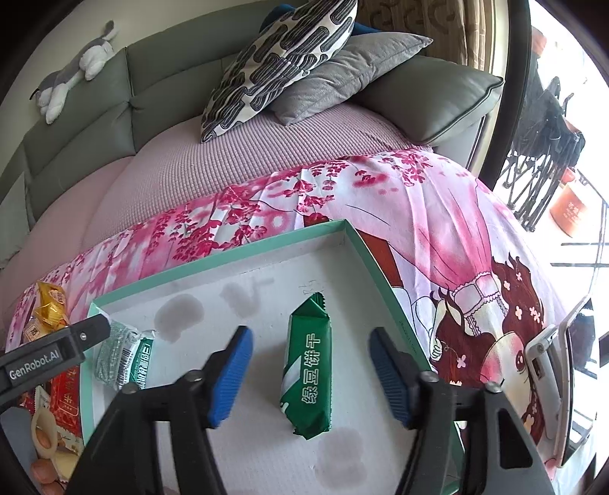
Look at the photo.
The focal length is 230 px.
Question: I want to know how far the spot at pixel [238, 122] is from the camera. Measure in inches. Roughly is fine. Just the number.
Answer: 15

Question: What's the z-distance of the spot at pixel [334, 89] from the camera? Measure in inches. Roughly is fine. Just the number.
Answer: 14

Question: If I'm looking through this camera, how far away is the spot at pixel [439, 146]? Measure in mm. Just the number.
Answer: 381

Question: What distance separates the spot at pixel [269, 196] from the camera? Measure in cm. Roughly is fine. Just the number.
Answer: 28

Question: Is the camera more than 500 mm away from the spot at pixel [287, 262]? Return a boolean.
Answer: False

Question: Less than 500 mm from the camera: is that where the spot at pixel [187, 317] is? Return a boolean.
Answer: True

